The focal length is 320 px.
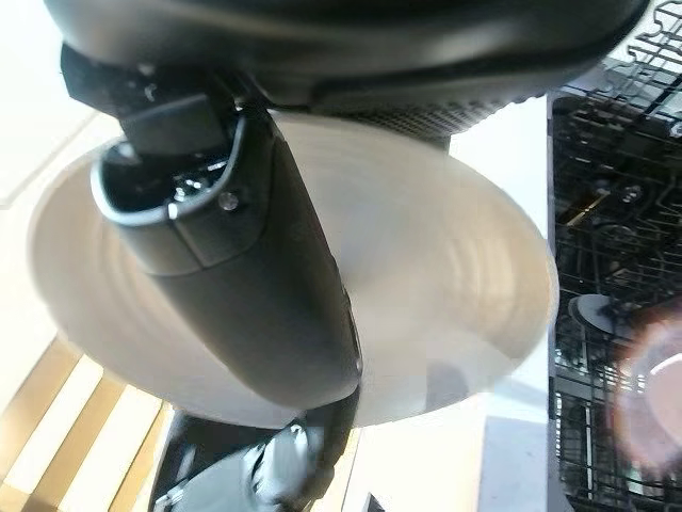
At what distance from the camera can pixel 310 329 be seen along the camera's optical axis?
7.5cm

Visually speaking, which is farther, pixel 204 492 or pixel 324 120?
pixel 204 492

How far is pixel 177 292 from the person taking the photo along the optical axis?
64mm

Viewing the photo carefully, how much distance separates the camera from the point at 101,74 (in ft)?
0.159

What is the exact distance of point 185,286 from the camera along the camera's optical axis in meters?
0.062

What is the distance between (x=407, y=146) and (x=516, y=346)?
0.381 ft

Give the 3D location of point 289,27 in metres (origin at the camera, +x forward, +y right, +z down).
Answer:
(0.043, -0.007, -0.032)

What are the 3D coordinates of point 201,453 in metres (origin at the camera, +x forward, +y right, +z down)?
(0.188, -0.081, 0.109)

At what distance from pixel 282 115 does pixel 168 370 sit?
5.73 inches

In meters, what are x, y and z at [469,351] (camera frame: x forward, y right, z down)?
(0.156, 0.062, 0.041)

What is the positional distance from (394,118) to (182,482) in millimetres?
212

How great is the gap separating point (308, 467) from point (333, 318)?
9.7 centimetres

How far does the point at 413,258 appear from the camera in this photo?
0.429ft

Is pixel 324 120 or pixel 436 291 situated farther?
pixel 436 291

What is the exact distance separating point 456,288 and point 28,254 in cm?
16.0

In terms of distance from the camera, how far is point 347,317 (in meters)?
0.089

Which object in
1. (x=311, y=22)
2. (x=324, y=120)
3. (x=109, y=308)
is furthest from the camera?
(x=109, y=308)

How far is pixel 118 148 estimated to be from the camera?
0.056 metres

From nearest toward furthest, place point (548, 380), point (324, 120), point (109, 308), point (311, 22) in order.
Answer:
point (311, 22) < point (324, 120) < point (109, 308) < point (548, 380)

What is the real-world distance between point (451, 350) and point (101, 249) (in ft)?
0.496

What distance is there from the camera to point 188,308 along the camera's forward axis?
6.7 cm

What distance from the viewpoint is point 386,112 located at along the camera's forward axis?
0.203ft

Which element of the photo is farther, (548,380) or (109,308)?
(548,380)
